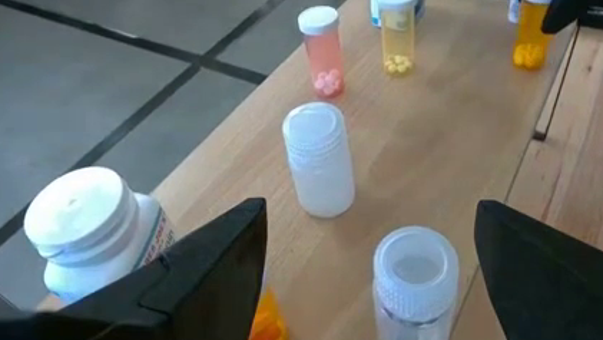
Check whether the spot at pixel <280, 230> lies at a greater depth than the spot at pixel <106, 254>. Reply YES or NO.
YES
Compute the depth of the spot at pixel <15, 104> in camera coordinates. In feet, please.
7.3
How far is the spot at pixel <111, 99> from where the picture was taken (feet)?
7.0
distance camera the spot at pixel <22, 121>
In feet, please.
7.0
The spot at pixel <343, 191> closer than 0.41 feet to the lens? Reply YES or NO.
NO
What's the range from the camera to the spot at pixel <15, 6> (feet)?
9.8
